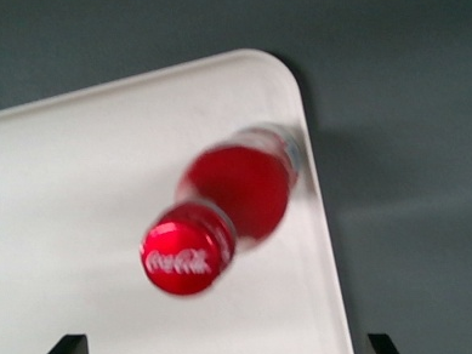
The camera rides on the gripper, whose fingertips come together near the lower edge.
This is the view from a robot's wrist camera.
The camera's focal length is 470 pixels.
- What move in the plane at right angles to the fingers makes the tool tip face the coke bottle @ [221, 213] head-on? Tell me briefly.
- 0.000 meters left and 0.043 meters up, roughly.
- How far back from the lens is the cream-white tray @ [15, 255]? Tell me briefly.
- Somewhere near 0.357 meters.
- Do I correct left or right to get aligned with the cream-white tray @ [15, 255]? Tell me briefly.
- I'm going with left.
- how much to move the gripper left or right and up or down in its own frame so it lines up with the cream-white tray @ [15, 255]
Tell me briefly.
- Go 0.172 meters left and 0.028 meters down.
